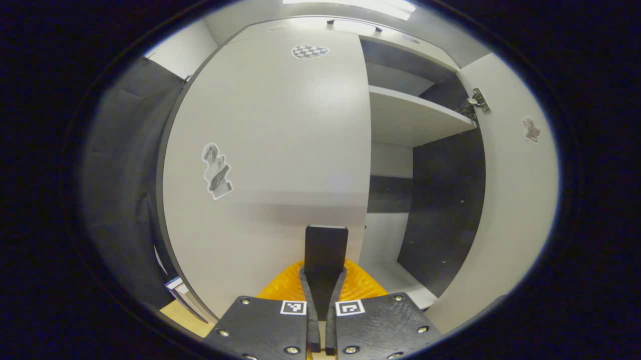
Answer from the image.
Operator: Based on this photo, what's the distance between the spot at 237,192 and the spot at 209,190 (centimeters)?
Robot: 3.7 cm
Operator: Does the spot at 247,242 fall at a range of less than 25 cm from the camera? True or false?
Robot: true
Operator: For this image, determine the depth of the spot at 209,190. I need it in centimeters.
Robot: 14.2 cm
Operator: Check: the spot at 280,95 nearer than 20 cm to camera? True or false?
Robot: true
Operator: What is the depth value of the spot at 348,118 (centimeters)?
Robot: 14.3 cm
